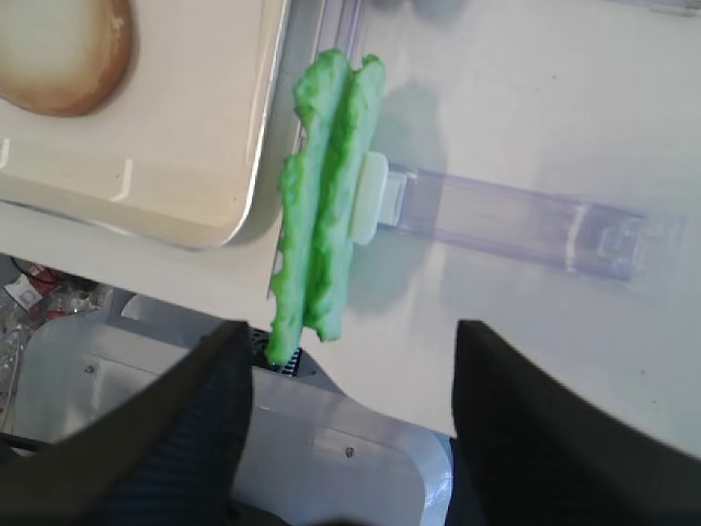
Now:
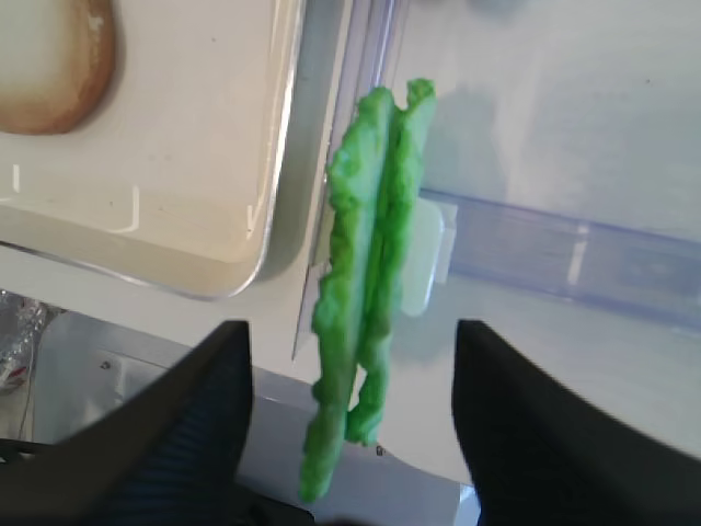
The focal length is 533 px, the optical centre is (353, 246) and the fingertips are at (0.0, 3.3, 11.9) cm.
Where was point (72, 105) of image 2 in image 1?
[92, 89]
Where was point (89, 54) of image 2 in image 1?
[110, 47]
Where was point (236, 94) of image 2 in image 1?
[228, 84]
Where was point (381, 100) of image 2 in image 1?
[337, 55]
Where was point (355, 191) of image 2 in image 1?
[313, 103]
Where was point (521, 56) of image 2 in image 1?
[459, 55]
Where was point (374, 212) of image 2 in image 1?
[328, 130]
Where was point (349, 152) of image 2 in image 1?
[311, 81]
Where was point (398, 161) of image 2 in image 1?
[349, 100]
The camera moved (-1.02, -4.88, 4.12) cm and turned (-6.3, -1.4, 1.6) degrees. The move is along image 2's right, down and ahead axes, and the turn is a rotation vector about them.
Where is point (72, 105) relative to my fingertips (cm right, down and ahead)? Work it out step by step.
Match in image 1: (92, 89)
Lens distortion: small
Without the rotation = (92, 89) rotated by (6.3, 1.4, -1.6) degrees = (93, 33)
Disparity in y = 33 - 105 = -72 px
Pixels from centre = 33 - 246 = -213 px
Depth = (focal length * move down - pixels from centre * move ahead) / disparity = (533 * (-4.88) - (-213) * 4.12) / (-72) = (-2601.04 - (-877.56)) / (-72) = -1723.48 / (-72) = 23.9 cm
Right of the camera: about -12.4 cm
Down from the camera: about -6.2 cm
Offset = (right, down, depth) - fingertips = (-12.4, -6.2, 23.9) - (0.0, 3.3, 11.9) = (-12.4, -9.5, 12.0) cm
Between the fingers? no
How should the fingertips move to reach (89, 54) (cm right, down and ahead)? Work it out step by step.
Match in image 1: (110, 47)
Lens distortion: small
Without the rotation = (110, 47) rotated by (6.3, 1.4, -1.6) degrees = (108, -13)
Disparity in y = -13 - 54 = -67 px
Pixels from centre = -13 - 246 = -259 px
Depth = (focal length * move down - pixels from centre * move ahead) / disparity = (533 * (-4.88) - (-259) * 4.12) / (-67) = (-2601.04 - (-1067.08)) / (-67) = -1533.96 / (-67) = 22.9 cm
Right of the camera = (x - centre x) * depth / focal length = (89 - 353) * 22.9 / 533 = -11.3 cm
Down from the camera = (y - centre y) * depth / focal length = (54 - 246) * 22.9 / 533 = -8.2 cm
Offset = (right, down, depth) - fingertips = (-11.3, -8.2, 22.9) - (0.0, 3.3, 11.9) = (-11.3, -11.5, 11.0) cm
Between the fingers? no
